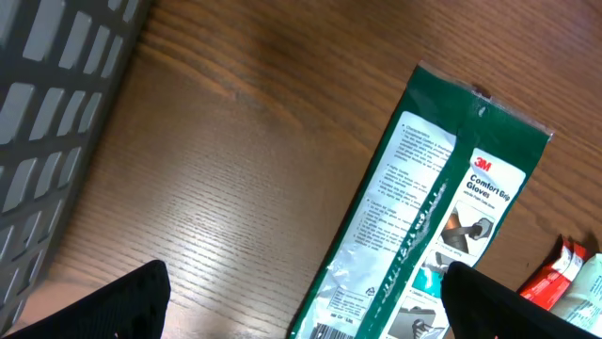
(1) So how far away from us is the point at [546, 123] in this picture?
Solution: approximately 275 millimeters
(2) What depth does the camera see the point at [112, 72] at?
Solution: approximately 194 millimeters
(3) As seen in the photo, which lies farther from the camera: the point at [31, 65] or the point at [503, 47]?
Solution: the point at [503, 47]
